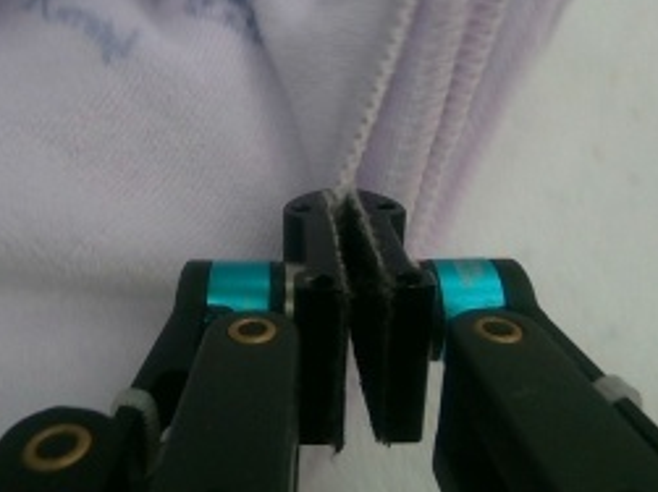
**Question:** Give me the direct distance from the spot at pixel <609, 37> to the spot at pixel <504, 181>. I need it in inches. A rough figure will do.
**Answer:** roughly 3 in

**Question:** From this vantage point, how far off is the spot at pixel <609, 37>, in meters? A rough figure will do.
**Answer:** Roughly 0.18 m.

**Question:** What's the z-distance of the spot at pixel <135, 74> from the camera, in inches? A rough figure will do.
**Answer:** Somewhere near 6 in.

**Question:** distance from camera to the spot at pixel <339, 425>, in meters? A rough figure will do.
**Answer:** Around 0.09 m.

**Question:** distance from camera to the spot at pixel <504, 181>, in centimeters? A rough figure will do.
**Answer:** Close to 15 cm.

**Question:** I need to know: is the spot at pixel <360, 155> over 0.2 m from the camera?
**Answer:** nope

